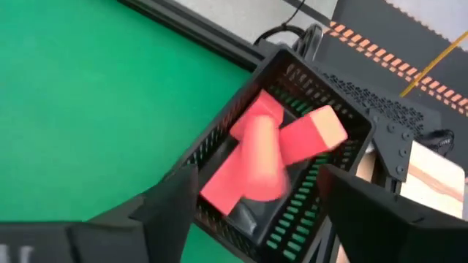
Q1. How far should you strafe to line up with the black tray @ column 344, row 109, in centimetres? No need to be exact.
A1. 9 centimetres right

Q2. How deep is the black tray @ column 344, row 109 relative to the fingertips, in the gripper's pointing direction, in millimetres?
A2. 110 millimetres

